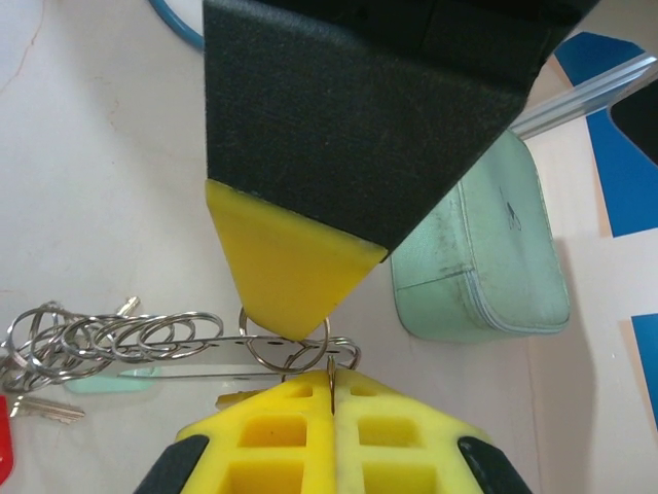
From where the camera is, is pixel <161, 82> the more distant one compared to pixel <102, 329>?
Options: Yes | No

Yes

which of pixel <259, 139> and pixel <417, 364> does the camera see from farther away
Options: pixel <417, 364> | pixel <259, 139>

pixel <417, 364>

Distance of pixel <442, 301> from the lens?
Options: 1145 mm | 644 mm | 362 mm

362 mm

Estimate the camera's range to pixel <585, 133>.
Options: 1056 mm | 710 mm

710 mm

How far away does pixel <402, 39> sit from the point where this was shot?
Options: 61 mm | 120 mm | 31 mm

61 mm

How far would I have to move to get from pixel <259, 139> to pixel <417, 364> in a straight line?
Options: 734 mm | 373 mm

373 mm

